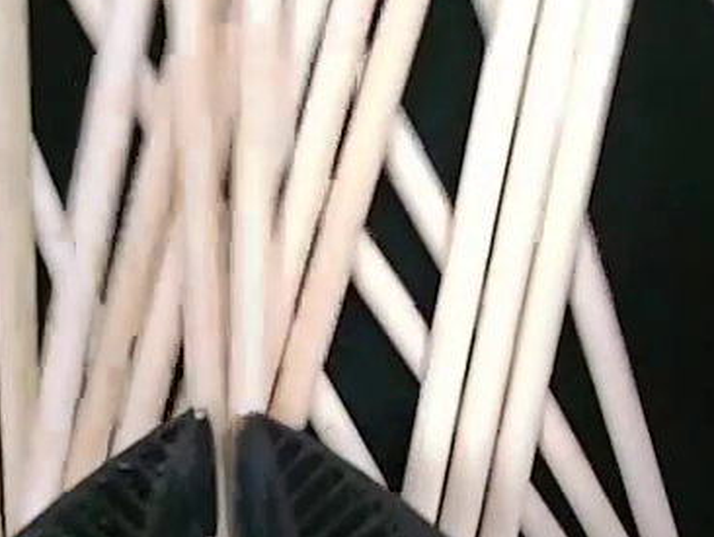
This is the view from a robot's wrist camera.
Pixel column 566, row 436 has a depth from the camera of 5.4 inches.
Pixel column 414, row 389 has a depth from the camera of 5.3 inches.
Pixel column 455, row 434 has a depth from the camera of 5.3 inches.
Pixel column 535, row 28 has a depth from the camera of 5.0 inches.
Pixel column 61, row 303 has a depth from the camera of 4.9 inches.
